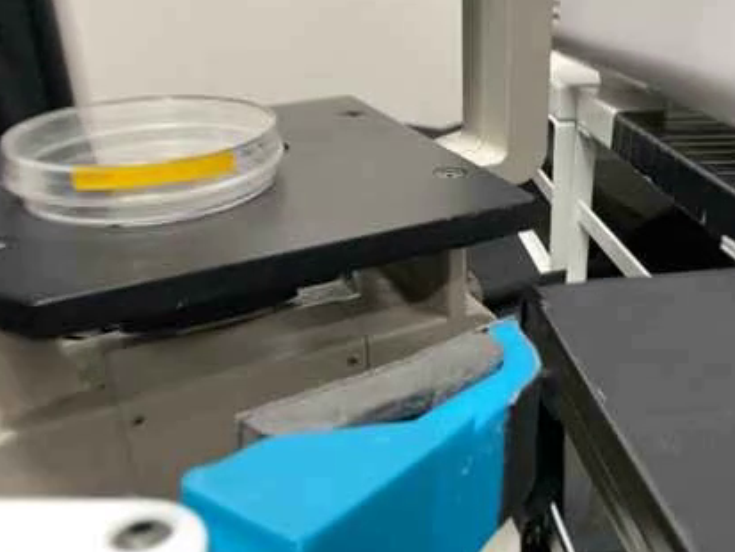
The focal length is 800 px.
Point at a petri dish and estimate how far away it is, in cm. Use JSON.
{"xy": [123, 182], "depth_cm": 26.0}
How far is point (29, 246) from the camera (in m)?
0.248
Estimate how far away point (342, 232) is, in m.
0.256
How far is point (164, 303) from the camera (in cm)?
23.2
